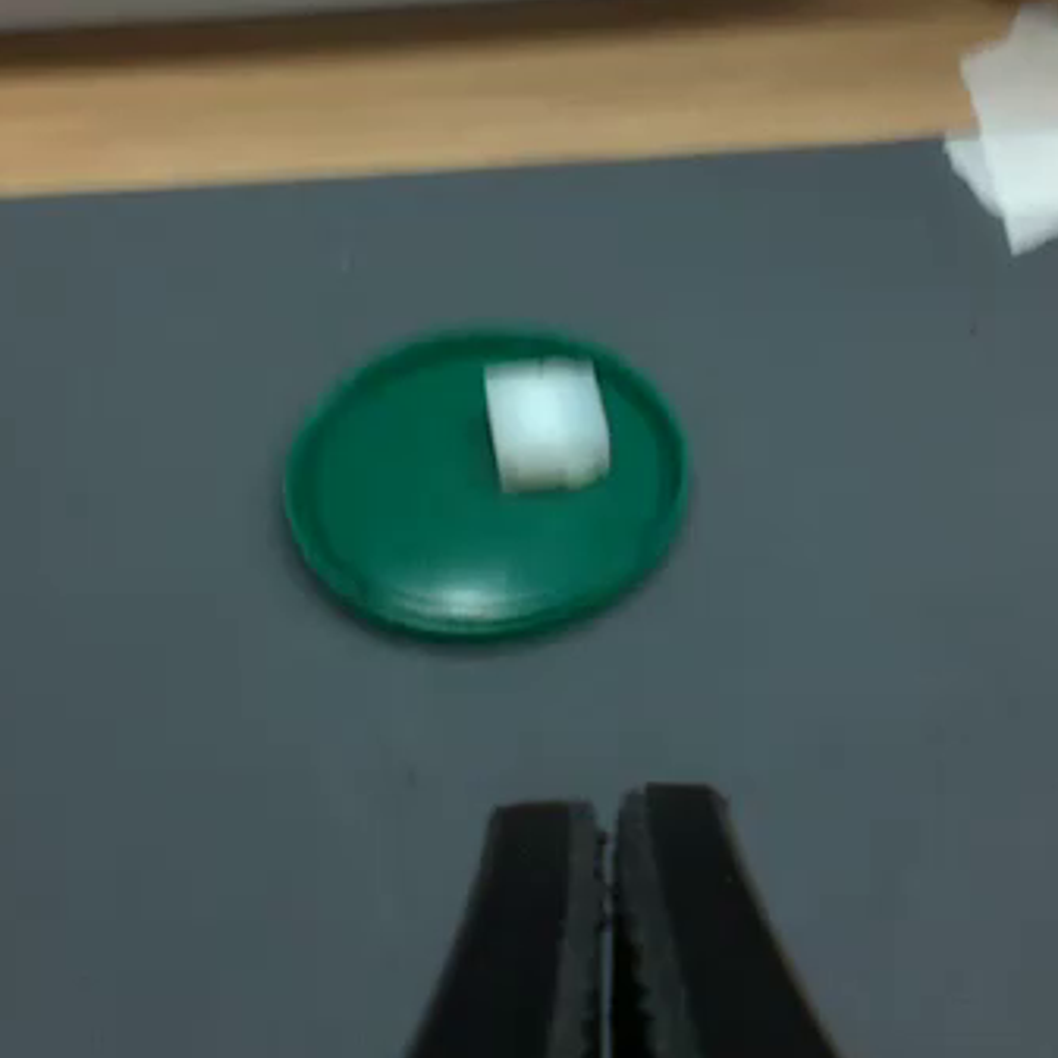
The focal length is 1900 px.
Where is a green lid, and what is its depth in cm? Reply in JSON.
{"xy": [481, 488], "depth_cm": 41.5}
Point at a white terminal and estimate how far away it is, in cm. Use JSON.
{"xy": [547, 431], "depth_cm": 42.2}
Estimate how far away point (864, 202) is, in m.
0.473
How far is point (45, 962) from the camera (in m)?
0.348
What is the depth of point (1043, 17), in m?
0.521
